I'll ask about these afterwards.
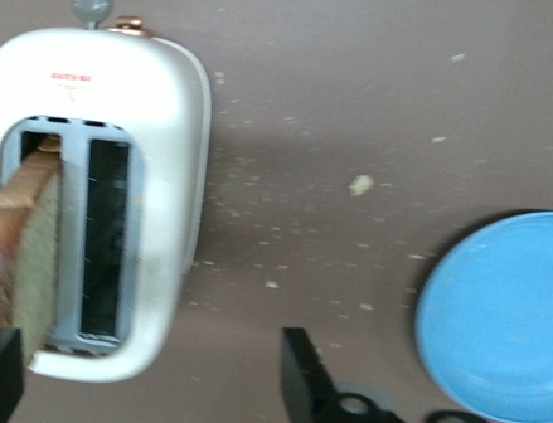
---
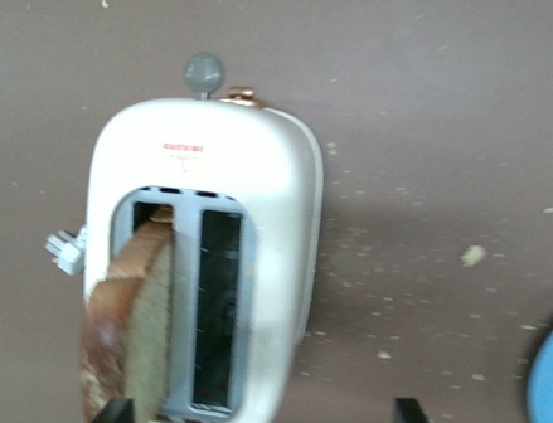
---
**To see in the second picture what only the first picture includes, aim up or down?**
down

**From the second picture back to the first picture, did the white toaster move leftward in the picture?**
yes

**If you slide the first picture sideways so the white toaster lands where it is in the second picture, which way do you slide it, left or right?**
right

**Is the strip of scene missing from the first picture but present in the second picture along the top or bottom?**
top

